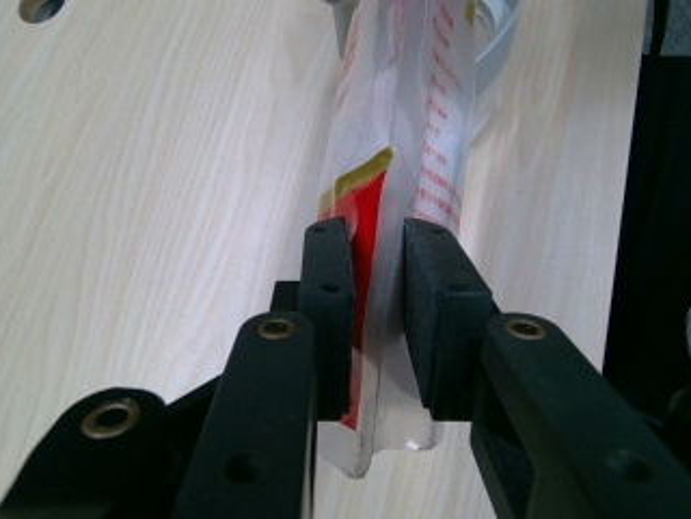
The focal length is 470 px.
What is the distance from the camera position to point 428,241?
0.10m

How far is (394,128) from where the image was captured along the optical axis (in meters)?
0.11

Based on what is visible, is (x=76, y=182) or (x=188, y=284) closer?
(x=188, y=284)

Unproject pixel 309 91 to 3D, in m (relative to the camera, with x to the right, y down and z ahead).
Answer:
(-0.028, -0.129, 0.362)

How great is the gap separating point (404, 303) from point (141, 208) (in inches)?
11.94

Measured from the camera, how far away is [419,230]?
107 mm

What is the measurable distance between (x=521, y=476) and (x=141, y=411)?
5.5 centimetres

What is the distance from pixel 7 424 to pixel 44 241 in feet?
0.44

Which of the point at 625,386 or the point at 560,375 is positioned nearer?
the point at 560,375

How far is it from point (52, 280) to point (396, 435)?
33.2 centimetres

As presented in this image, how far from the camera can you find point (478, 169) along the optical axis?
0.32m

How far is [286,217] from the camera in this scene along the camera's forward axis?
13.21 inches

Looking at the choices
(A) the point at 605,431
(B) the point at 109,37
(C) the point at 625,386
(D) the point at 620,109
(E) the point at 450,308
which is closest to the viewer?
(A) the point at 605,431

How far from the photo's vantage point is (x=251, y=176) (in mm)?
349

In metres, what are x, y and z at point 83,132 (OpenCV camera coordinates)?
(-0.217, -0.105, 0.385)

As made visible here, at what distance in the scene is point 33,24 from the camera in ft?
1.41

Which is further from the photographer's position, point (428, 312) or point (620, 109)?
point (620, 109)

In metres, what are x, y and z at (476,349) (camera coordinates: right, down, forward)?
(0.023, 0.016, 0.082)

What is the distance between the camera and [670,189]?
377 millimetres

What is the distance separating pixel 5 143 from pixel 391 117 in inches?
16.48

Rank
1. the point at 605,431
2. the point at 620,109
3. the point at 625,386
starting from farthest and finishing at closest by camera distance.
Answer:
the point at 625,386
the point at 620,109
the point at 605,431

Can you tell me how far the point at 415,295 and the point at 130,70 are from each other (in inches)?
15.60

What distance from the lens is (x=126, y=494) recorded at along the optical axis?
0.163 ft
